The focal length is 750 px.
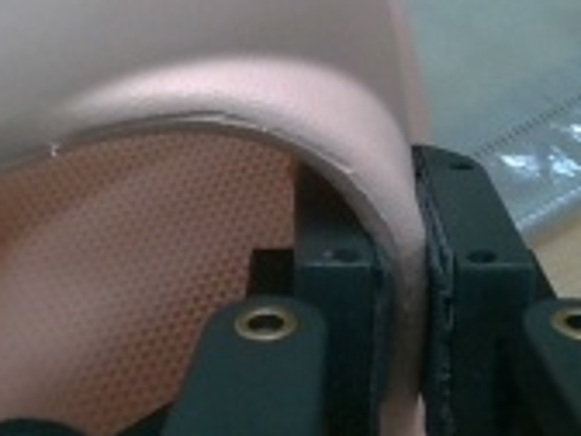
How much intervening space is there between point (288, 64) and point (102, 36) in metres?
0.025

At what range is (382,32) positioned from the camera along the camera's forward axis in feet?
0.442

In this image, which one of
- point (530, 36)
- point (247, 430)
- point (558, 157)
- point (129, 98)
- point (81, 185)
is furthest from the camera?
point (530, 36)

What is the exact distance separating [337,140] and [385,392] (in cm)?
3.2

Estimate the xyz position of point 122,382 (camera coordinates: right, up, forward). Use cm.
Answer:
(-3.3, -3.3, 15.1)

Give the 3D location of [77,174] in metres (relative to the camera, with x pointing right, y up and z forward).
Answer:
(-0.045, 0.009, 0.163)

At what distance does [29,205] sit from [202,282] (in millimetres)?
40

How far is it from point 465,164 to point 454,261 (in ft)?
0.105

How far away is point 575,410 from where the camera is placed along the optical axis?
62mm

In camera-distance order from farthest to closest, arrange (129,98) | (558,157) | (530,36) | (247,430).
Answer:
(530,36)
(558,157)
(129,98)
(247,430)

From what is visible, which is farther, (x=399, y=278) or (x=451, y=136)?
(x=451, y=136)

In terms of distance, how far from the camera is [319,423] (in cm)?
6.3

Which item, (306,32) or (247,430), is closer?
(247,430)

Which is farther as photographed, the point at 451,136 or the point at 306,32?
the point at 451,136

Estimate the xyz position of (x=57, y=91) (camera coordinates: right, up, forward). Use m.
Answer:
(-0.028, 0.015, 0.093)

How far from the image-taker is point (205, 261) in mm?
157

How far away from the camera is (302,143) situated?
0.298 ft

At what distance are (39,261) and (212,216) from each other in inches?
1.45

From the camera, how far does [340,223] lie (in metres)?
0.092

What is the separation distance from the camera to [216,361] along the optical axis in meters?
0.071

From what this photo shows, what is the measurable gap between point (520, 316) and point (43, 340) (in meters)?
0.108

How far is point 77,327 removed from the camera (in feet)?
0.510

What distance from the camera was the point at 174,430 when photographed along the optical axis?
2.43 inches
